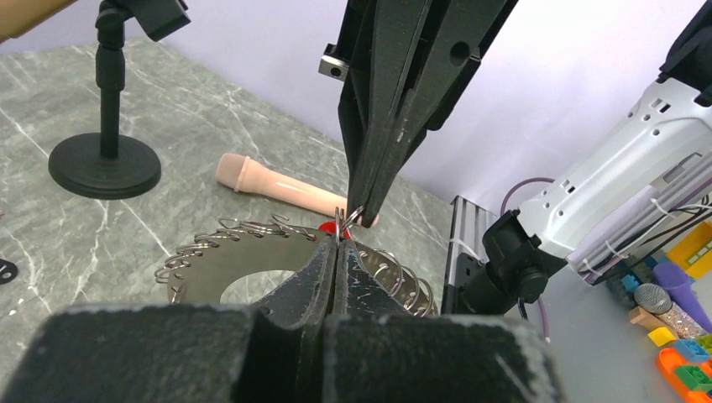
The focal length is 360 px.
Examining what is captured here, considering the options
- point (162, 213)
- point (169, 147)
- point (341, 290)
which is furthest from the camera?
point (169, 147)

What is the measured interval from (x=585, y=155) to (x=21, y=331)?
1.761ft

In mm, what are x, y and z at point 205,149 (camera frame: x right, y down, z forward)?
(-220, -79, 530)

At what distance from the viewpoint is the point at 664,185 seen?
62.5 cm

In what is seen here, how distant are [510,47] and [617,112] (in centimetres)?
20.8

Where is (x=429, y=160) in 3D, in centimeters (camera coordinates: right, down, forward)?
(15.1, -8.7, 73.5)

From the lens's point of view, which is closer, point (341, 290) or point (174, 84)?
point (341, 290)

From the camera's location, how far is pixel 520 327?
3.4 centimetres

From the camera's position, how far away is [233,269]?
0.546ft

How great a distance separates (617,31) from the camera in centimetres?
54.2

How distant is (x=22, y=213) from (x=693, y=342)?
3.147ft

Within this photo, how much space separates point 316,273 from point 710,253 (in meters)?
0.917

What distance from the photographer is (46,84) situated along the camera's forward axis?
19.43 inches

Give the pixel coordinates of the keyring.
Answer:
[252, 273]

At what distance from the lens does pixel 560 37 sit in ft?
1.859

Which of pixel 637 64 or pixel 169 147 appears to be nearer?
pixel 169 147

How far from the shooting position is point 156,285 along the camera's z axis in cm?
34.8

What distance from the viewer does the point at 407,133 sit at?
15.1 cm
